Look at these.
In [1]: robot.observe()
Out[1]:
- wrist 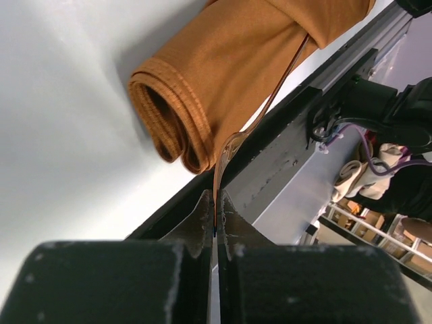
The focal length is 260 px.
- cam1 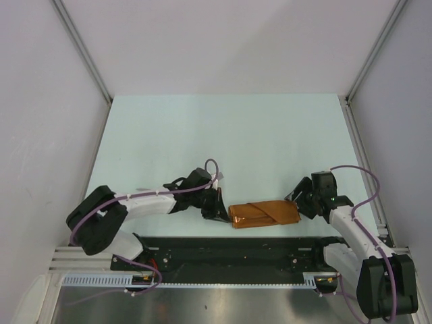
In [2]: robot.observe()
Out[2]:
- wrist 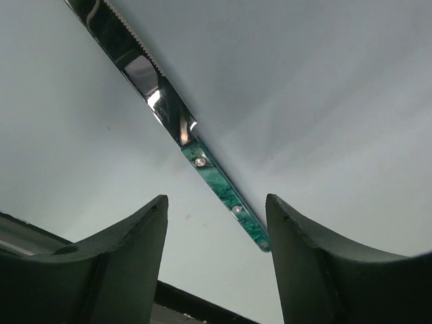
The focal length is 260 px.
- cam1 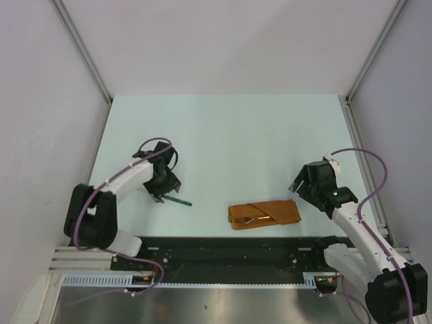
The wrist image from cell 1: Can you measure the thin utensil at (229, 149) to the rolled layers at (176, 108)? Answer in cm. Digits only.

5.0

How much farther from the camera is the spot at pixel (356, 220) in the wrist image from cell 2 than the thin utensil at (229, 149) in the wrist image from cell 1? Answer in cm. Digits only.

4.0

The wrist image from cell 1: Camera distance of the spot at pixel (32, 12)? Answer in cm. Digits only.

9.0

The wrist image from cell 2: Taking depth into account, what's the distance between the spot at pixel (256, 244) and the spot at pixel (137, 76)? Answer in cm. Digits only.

16.1

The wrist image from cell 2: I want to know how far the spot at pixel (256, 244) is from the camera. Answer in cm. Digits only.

22.1

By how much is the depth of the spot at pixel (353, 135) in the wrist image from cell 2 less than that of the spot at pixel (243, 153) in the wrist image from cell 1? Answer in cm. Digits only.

12.3

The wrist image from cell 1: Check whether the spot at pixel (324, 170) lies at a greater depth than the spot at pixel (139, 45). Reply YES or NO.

YES

